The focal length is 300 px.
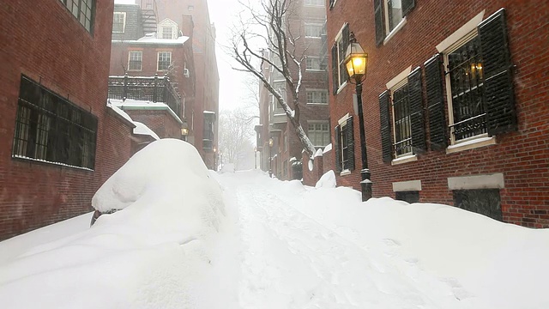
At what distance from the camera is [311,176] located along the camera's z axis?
17000mm

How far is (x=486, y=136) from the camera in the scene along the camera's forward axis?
5066 millimetres

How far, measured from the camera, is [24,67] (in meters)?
6.81

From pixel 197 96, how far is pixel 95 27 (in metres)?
26.5

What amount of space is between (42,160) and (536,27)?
10180 millimetres

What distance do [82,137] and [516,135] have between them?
11.0 m

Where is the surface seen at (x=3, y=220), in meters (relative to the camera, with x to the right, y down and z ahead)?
(-5.63, 1.36, 6.25)

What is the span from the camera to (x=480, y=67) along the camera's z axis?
17.6ft

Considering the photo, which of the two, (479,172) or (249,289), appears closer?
(249,289)

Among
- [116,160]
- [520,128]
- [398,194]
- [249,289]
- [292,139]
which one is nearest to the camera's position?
[249,289]

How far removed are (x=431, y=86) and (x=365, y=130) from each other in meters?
3.72

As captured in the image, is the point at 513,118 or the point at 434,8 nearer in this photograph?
the point at 513,118

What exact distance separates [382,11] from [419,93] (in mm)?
3450

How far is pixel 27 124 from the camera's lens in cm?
708

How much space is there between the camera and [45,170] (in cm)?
757

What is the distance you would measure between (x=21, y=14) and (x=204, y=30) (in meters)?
41.9

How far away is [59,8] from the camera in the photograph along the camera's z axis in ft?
26.6

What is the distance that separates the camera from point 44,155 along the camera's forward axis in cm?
768

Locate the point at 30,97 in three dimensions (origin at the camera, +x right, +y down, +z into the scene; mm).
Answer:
(-5742, -1342, 7086)

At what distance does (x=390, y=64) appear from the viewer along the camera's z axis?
27.9ft

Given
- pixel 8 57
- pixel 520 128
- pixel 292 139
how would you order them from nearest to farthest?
pixel 520 128
pixel 8 57
pixel 292 139

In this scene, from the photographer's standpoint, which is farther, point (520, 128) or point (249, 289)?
point (520, 128)

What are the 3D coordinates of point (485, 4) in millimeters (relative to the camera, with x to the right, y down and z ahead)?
(3542, -2518, 5066)
